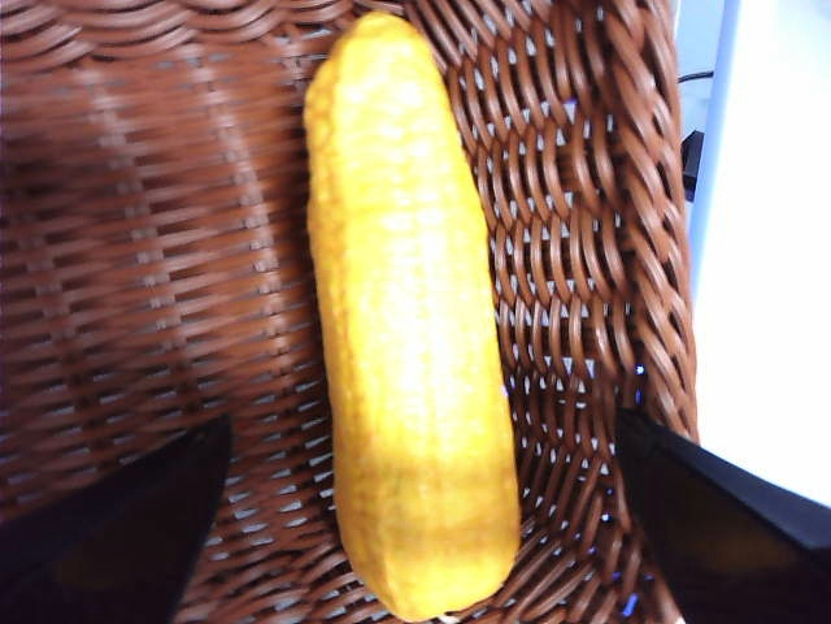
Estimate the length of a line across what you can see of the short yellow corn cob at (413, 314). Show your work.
Physical size ≈ 4.0 cm
Edge pixels: (322, 323), (491, 307)
Apparent size = √((491 − 322)² + (323 − 307)²) = 170 px
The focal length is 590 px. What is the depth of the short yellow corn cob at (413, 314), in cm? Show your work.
Depth = focal length × physical size / apparent size = 590 × 4.0 / 170 = 13.9 cm
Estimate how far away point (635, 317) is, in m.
0.134
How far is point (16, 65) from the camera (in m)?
0.133
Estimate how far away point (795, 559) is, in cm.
7.8
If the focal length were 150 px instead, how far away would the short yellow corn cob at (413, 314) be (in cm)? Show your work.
Depth = focal length × physical size / apparent size = 150 × 4.0 / 170 = 3.5 cm
